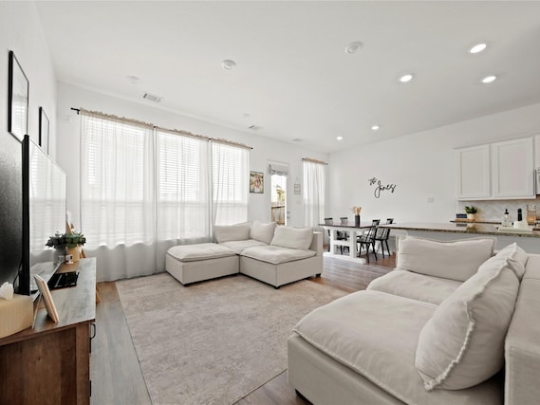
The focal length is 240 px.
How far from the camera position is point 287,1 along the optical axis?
211 cm

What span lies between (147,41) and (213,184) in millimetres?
2736

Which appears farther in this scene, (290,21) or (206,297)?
(206,297)

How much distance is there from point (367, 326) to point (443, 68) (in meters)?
3.57

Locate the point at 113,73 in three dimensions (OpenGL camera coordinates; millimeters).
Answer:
(-2145, 1763, -3220)

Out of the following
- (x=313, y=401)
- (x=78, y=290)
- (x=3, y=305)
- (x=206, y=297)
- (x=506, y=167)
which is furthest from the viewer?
(x=506, y=167)

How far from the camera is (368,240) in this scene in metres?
5.54

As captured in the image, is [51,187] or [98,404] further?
[51,187]

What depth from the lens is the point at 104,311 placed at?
2.66m

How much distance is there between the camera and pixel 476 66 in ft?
10.4

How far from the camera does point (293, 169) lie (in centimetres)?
681

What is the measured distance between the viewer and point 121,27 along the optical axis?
2390mm

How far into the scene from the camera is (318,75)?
3312 mm

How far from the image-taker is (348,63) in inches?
119

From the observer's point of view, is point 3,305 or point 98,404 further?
point 98,404

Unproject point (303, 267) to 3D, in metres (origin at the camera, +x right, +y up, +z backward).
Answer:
(0.52, -1.04, -3.77)

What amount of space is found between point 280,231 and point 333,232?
1.93m

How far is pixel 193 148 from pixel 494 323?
186 inches

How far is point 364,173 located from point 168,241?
5624mm

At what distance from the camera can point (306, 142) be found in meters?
6.74

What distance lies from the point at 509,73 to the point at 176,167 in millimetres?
5305

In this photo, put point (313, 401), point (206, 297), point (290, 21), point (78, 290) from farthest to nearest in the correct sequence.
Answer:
point (206, 297), point (290, 21), point (78, 290), point (313, 401)

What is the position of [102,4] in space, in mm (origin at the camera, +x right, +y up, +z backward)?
(-1504, 1783, -2116)
